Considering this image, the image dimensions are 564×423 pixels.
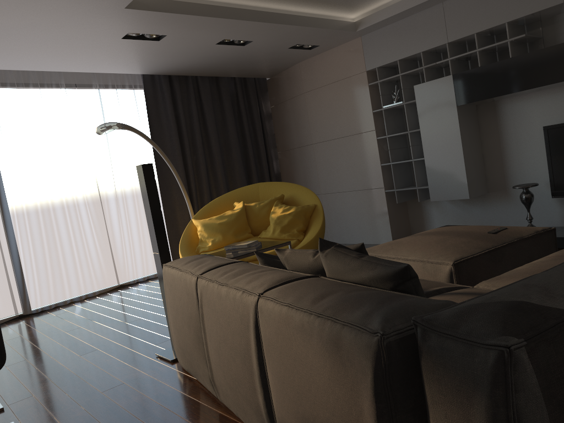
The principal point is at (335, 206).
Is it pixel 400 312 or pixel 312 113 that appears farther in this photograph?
pixel 312 113

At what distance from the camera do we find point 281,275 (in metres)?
1.88

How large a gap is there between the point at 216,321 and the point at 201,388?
758mm

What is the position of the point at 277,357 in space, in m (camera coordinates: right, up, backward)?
(-0.19, -0.49, -1.59)

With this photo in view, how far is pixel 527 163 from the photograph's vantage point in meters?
4.92

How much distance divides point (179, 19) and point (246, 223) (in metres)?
2.02

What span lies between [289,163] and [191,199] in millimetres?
1595

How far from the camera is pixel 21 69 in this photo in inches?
190

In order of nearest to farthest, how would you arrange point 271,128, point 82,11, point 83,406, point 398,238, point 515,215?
point 83,406 → point 82,11 → point 515,215 → point 398,238 → point 271,128

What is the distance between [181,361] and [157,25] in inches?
115

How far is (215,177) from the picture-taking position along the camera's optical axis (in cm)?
668

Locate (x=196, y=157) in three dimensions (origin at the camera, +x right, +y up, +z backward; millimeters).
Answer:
(-1855, 660, -6473)

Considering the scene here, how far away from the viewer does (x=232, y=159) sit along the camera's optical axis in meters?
6.87

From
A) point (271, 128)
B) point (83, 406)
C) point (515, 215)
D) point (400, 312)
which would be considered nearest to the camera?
point (400, 312)

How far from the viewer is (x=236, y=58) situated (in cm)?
577

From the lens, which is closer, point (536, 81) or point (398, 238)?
point (536, 81)

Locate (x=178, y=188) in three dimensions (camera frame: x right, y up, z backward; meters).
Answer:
(-2.00, 0.24, -6.18)

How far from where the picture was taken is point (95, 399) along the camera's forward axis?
2.69 meters

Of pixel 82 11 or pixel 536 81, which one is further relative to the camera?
pixel 536 81

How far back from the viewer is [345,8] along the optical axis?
5.17 metres

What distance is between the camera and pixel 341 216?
21.2 ft

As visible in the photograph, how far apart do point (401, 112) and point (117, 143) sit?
3543mm

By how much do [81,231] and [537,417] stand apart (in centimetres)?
575
